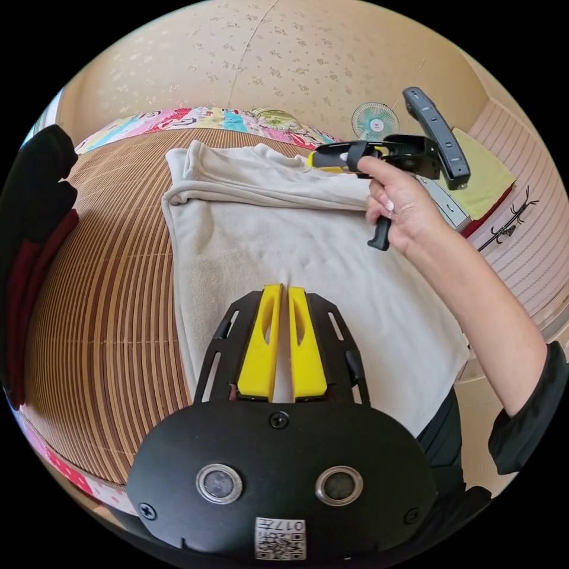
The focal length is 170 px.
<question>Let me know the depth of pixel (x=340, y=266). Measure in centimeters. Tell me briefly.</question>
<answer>Pixel (x=340, y=266) has a depth from the camera of 23.7 centimeters.</answer>
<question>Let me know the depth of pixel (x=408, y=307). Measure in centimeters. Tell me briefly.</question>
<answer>Pixel (x=408, y=307) has a depth from the camera of 24.9 centimeters.</answer>
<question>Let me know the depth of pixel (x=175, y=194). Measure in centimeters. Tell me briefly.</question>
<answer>Pixel (x=175, y=194) has a depth from the camera of 17.1 centimeters.</answer>
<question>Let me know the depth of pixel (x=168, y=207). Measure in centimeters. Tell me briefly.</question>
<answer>Pixel (x=168, y=207) has a depth from the camera of 17.1 centimeters.</answer>
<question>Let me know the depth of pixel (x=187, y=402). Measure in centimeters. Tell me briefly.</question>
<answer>Pixel (x=187, y=402) has a depth from the camera of 10.5 centimeters.</answer>
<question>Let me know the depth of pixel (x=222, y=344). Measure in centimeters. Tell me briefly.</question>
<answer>Pixel (x=222, y=344) has a depth from the camera of 8.0 centimeters.</answer>
